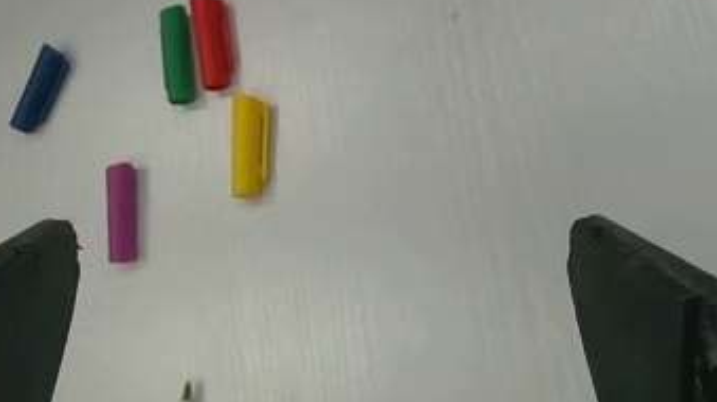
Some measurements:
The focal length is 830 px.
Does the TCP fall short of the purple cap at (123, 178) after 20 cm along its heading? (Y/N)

N

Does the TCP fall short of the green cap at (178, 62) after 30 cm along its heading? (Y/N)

N

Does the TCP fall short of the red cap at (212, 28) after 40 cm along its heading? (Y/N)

N

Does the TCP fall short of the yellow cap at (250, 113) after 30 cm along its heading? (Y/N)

N

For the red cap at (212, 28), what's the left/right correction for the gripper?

The lateral offset of the red cap at (212, 28) from the gripper fingertips is 0.046 m to the left.

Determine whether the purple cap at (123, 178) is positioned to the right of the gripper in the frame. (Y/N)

N

